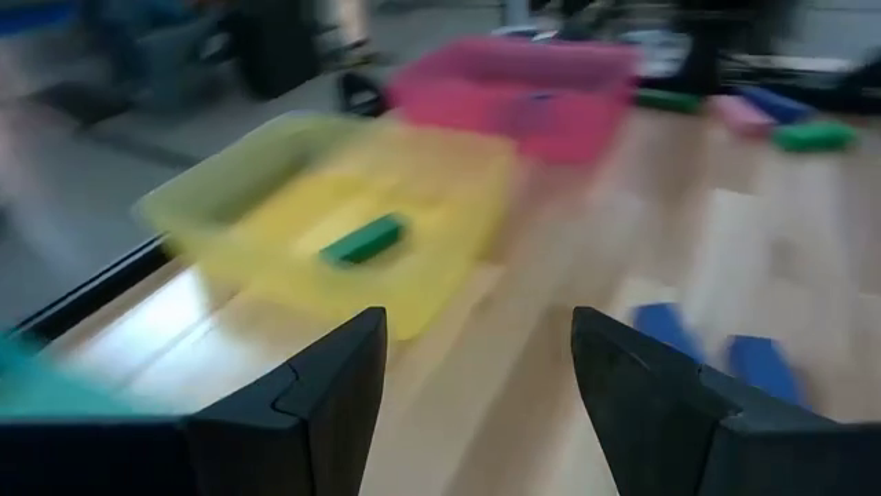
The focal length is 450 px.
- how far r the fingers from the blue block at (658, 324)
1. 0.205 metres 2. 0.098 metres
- 1
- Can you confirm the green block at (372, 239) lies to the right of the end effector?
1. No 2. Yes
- 1
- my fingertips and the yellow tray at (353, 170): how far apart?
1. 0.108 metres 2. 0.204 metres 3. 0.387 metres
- 3
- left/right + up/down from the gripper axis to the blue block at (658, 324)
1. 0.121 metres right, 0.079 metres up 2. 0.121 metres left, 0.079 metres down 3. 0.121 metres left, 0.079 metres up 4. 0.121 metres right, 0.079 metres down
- 4
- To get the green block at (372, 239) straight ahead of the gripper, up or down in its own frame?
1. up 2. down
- 2
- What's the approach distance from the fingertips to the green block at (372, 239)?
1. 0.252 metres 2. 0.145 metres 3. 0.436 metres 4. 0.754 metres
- 1
